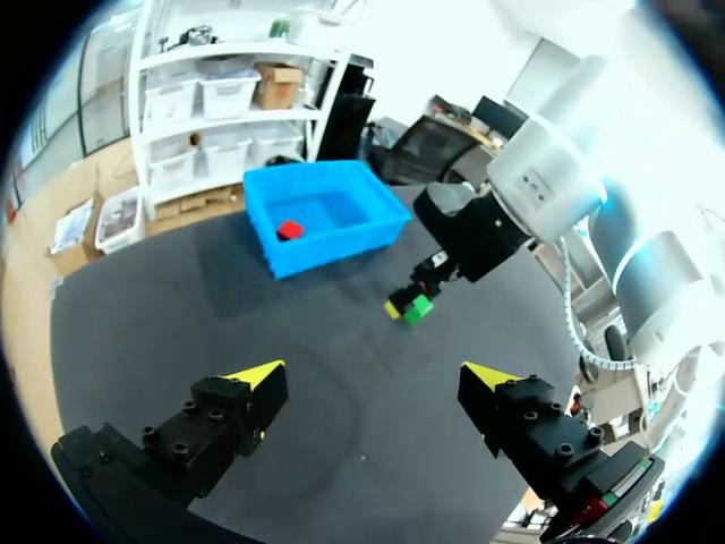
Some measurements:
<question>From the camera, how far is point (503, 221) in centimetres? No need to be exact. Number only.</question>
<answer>18</answer>
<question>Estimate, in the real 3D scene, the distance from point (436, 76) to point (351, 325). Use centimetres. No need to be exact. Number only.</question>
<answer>260</answer>
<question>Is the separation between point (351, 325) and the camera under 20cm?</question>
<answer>No.</answer>
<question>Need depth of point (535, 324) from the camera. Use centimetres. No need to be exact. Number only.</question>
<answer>47</answer>
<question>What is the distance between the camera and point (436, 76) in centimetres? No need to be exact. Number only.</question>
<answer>171</answer>
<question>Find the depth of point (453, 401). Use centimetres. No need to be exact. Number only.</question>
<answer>29</answer>
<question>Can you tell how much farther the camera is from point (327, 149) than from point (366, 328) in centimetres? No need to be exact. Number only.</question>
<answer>128</answer>
